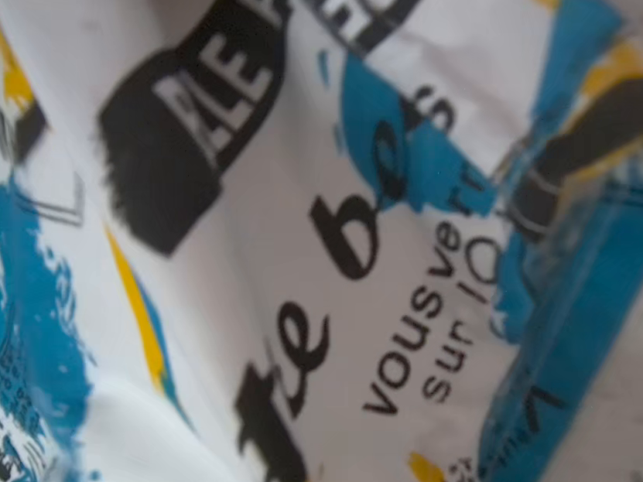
* **the spot at <453, 133> distance from lens:** 0.077 m
* **camera-to-spot at <282, 22> distance:** 0.081 m
* **camera-to-spot at <21, 473> distance:** 0.159 m
* **the spot at <379, 22> observed depth:** 0.076 m
* **depth at the spot at <397, 43>:** 0.076 m
* **depth at the spot at <558, 408>:** 0.086 m
